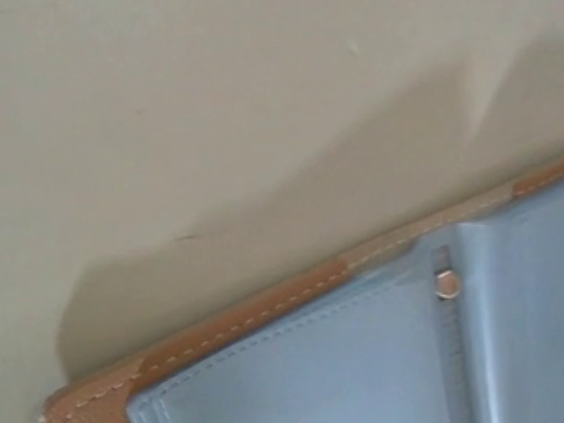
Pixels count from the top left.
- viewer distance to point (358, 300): 120 mm
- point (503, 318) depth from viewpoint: 134 mm
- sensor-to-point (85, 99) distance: 97 mm
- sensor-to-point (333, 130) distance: 117 mm
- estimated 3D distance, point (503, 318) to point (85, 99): 92 mm
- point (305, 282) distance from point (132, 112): 42 mm
